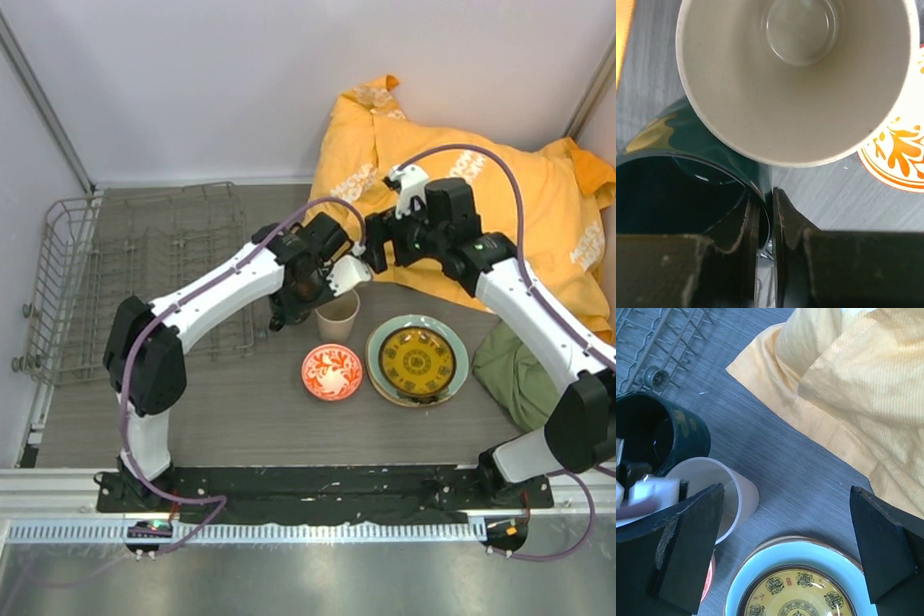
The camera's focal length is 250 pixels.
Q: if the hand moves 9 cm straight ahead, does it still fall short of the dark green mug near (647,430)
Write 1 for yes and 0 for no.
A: 1
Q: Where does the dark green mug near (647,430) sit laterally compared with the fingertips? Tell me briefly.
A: Something like 16.6 cm left.
